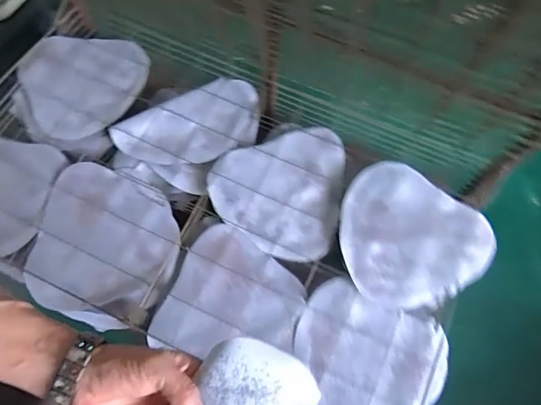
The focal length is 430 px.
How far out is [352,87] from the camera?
105.2cm

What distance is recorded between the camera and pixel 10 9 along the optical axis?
1.501 m

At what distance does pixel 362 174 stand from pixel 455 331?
83.7cm

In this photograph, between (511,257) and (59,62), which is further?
(511,257)

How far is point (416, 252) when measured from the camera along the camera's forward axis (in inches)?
37.97

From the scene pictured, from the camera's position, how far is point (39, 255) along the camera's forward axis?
924 millimetres

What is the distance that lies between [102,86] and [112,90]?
0.107 ft

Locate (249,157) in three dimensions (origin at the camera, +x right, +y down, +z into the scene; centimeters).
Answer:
(-5.3, -11.3, 106.5)

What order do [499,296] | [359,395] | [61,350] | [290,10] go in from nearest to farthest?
1. [61,350]
2. [290,10]
3. [359,395]
4. [499,296]

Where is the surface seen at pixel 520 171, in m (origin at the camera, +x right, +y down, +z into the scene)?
(0.862, -0.109, 1.500)

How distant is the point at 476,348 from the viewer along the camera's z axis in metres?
1.477

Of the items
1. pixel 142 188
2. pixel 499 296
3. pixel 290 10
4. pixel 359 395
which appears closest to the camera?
pixel 290 10

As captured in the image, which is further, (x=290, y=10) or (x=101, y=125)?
(x=101, y=125)

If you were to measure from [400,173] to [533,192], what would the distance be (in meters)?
0.760

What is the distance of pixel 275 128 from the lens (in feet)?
3.639

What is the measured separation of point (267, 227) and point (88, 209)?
0.410 meters

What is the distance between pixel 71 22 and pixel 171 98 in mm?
394

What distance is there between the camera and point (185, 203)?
1.072 metres

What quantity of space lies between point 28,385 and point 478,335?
1.508 metres

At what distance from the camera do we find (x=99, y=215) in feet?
3.088

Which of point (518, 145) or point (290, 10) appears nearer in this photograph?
point (290, 10)

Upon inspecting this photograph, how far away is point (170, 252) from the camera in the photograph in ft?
3.095

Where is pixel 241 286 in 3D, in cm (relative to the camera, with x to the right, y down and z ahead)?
(-6.4, 18.4, 93.0)
